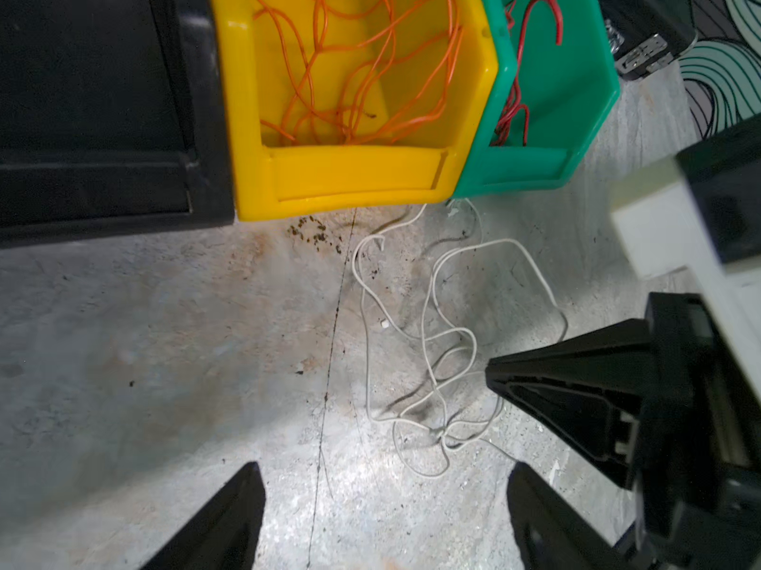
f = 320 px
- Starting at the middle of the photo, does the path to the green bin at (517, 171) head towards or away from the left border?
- away from
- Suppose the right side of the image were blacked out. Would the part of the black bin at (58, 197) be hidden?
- no
